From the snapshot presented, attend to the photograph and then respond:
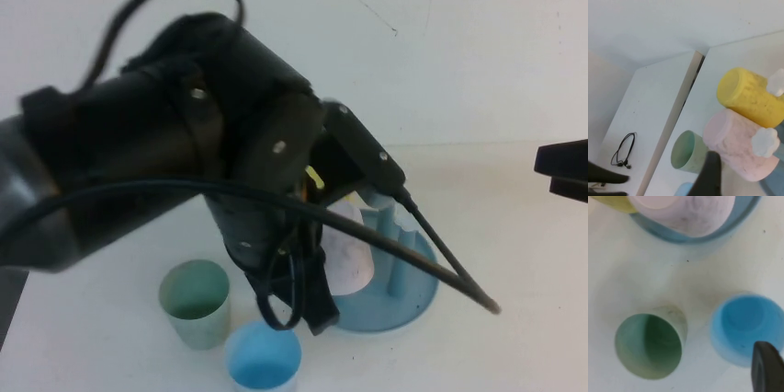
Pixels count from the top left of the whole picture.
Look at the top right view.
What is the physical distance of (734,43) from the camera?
26.83 inches

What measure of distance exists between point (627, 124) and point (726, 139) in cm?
87.4

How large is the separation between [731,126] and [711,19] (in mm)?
401

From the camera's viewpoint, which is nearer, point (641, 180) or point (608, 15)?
point (641, 180)

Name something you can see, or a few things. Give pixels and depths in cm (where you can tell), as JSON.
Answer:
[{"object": "yellow cup", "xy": [751, 98], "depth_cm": 31.7}, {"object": "pinkish-white cup", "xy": [739, 151], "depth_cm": 29.8}, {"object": "coiled black cord", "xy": [623, 154]}]

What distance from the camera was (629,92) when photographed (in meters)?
1.306

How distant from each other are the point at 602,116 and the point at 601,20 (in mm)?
741

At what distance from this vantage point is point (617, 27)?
956mm

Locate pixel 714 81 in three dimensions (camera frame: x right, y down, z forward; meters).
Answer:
(0.078, -0.046, 0.679)

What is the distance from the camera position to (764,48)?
570 millimetres

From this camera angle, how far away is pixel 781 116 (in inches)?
13.41

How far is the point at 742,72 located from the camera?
0.326 meters

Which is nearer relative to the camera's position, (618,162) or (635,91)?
(618,162)

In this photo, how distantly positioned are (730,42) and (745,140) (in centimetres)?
45.6

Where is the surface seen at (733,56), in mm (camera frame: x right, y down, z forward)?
(128, -113, 663)

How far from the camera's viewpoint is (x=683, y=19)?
684mm

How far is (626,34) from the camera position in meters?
0.984

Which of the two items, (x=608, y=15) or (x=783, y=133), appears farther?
(x=608, y=15)
